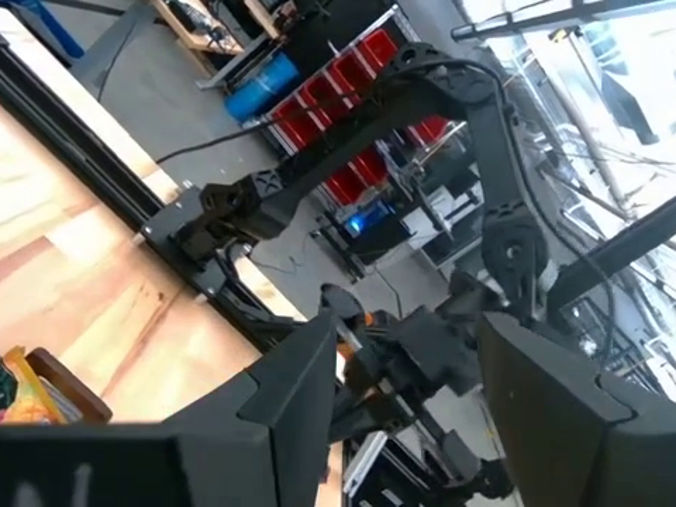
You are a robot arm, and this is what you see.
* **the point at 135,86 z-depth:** 2.985 metres.
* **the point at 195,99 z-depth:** 3.742 metres.
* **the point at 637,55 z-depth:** 3.310 metres.
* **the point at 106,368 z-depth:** 0.433 metres.
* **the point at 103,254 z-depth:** 0.523 metres.
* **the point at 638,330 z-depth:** 4.264 metres.
